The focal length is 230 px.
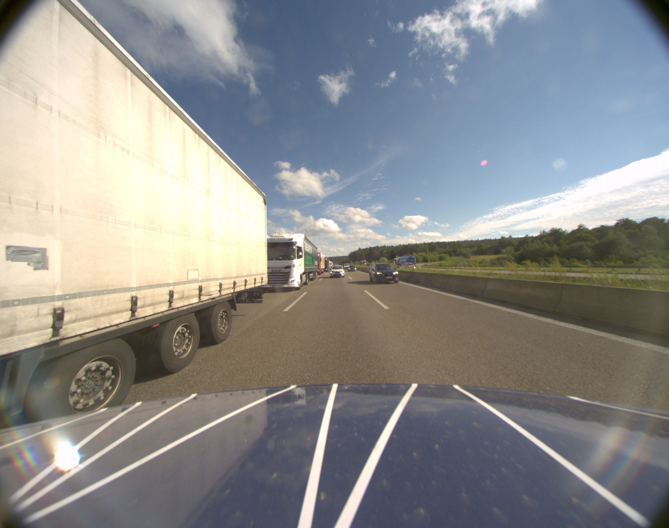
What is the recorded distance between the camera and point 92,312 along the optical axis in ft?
7.50

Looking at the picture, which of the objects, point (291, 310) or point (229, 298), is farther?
point (291, 310)

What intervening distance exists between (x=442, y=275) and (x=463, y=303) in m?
6.31

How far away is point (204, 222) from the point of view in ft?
13.7

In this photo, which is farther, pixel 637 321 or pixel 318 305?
pixel 318 305

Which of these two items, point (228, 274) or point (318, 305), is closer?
point (228, 274)

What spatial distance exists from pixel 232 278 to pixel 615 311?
9.01 m

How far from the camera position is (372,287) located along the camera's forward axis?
16980mm

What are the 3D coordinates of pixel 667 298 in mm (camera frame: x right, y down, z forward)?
(7400, 721, 5241)

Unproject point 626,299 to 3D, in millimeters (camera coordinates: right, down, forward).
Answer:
(6658, 756, 5380)

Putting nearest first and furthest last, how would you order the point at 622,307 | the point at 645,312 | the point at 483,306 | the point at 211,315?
the point at 211,315
the point at 645,312
the point at 622,307
the point at 483,306

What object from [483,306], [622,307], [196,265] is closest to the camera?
[196,265]

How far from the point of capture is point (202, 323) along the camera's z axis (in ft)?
13.3

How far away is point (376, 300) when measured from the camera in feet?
35.8

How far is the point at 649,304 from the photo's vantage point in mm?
4978

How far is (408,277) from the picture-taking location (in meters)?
21.8

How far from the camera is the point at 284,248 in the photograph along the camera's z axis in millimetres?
15859

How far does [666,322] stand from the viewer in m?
4.70

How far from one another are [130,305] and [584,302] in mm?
9645

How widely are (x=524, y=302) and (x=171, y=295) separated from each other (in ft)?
33.4

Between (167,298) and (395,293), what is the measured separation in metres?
11.3

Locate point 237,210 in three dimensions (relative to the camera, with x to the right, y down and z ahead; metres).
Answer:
(-2.37, -1.34, 5.65)

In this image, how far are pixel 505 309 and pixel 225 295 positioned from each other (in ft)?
28.7
